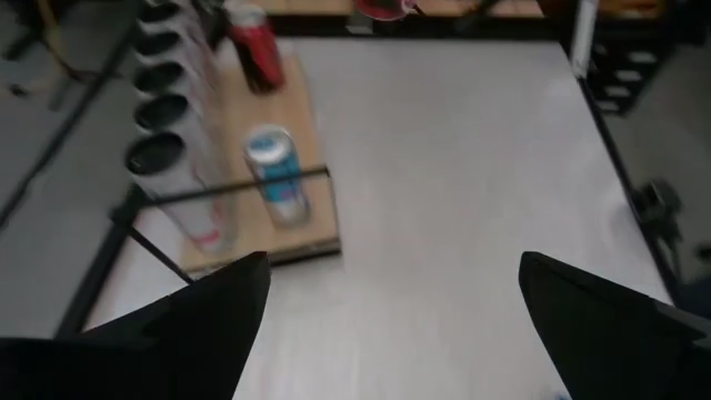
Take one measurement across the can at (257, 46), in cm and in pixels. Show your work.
Physical span: about 6.0 cm
Opposite edges: (238, 54), (274, 40)
Span in the image = sqrt((274 - 238)^2 + (54 - 40)^2) = 39 px
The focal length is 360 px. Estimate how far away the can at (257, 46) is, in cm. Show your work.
Depth = focal length * physical span / span in the image = 360 * 6.0 / 39 = 55.4 cm
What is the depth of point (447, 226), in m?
0.505
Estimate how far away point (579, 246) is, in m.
0.482
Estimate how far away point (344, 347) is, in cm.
41.9
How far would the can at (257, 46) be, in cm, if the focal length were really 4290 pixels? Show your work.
Depth = focal length * physical span / span in the image = 4290 * 6.0 / 39 = 660.0 cm
